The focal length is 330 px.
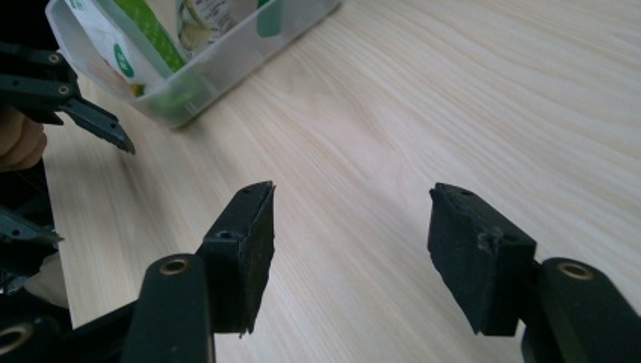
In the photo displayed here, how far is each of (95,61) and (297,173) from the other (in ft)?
0.720

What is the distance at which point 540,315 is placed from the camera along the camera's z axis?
6.4 cm

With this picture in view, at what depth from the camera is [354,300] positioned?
0.190m

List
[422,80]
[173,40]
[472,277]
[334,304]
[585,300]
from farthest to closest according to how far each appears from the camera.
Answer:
1. [173,40]
2. [422,80]
3. [334,304]
4. [472,277]
5. [585,300]

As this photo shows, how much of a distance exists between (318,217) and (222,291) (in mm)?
152

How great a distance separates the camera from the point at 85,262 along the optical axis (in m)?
0.263

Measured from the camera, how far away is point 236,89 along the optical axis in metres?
0.308

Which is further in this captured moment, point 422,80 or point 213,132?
point 213,132

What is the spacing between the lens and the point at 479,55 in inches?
9.73

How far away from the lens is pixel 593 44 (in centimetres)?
22.4

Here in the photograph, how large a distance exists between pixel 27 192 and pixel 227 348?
1.230 m

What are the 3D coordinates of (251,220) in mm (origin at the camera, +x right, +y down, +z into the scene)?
(-16, 9, 79)

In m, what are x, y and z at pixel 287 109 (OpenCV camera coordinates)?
(-0.027, -0.061, 0.277)

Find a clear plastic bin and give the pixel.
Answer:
(229,64)

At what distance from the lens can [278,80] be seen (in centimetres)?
29.8

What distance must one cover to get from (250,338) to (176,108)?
0.638 ft

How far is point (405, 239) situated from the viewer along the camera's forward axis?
0.198 meters
